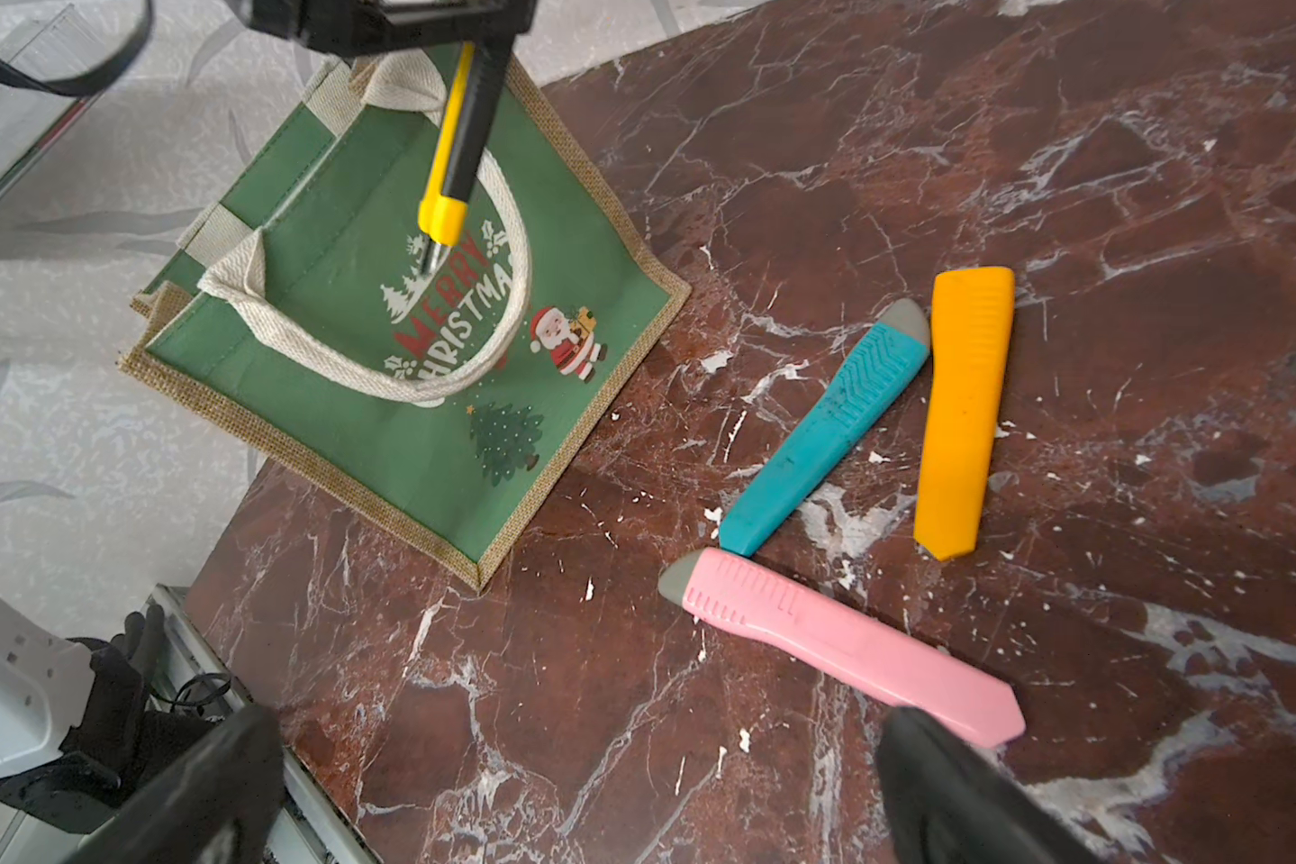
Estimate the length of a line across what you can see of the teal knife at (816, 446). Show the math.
True size ≈ 15.3 cm
Edge pixels: (734, 552), (922, 313)
Size in the image = √((922 - 734)² + (552 - 313)²) = 304 px
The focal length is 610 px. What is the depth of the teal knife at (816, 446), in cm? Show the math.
Depth = focal length · true size / size in the image = 610 · 15.3 / 304 = 30.7 cm
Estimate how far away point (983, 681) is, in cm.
23.5
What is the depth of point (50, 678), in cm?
38.2
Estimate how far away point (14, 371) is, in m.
0.626
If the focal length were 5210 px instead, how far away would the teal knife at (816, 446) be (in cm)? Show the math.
Depth = focal length · true size / size in the image = 5210 · 15.3 / 304 = 262.2 cm
